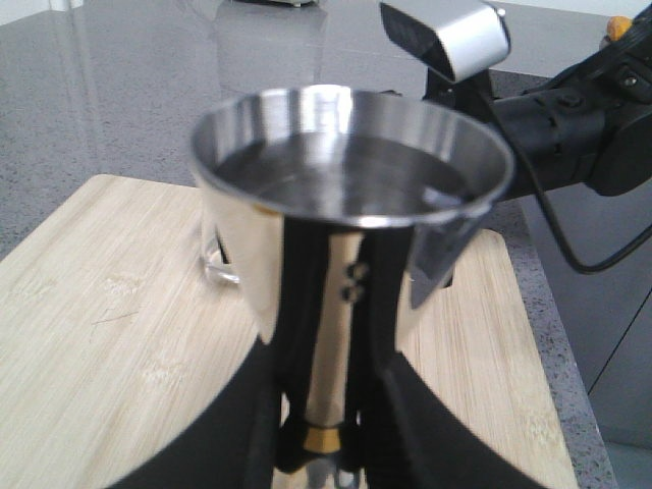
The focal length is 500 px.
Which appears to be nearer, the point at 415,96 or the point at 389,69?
the point at 415,96

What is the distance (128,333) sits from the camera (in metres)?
0.23

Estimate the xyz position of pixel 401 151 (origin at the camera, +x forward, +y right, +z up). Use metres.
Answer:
(0.099, 0.015, 0.014)

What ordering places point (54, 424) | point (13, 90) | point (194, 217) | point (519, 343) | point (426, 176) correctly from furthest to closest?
point (13, 90) > point (194, 217) > point (519, 343) > point (54, 424) > point (426, 176)

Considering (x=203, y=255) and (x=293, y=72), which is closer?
(x=203, y=255)

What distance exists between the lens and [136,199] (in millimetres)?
326

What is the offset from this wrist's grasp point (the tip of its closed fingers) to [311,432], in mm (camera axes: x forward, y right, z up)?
(-42, -2, 3)

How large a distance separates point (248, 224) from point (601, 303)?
38.83 inches

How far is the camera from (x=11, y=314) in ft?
0.78

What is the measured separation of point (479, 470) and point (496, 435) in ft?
0.54

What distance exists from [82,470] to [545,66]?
786 millimetres

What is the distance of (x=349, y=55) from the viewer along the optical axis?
0.71 meters

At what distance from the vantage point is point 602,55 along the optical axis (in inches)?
10.88

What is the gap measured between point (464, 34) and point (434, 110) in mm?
111

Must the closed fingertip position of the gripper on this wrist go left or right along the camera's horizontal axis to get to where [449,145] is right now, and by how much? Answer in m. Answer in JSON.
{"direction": "right", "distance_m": 0.024}

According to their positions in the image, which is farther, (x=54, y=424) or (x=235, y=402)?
(x=54, y=424)

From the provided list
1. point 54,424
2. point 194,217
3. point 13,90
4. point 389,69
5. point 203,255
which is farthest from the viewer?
point 389,69

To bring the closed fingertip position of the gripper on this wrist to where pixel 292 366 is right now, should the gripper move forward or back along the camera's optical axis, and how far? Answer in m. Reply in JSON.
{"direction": "back", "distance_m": 0.034}

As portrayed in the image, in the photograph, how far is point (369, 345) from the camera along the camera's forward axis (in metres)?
0.08

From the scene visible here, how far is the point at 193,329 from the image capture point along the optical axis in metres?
0.24

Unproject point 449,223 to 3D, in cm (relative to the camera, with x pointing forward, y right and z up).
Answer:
(6.8, 1.7, 0.0)

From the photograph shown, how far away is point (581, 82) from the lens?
0.28 meters

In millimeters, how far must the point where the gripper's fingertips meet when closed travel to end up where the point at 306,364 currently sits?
38

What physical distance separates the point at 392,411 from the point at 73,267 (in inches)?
9.35

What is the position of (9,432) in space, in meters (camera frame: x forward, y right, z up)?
(0.189, -0.119, -0.078)

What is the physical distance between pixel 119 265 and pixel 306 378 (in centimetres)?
21.8

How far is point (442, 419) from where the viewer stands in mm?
73
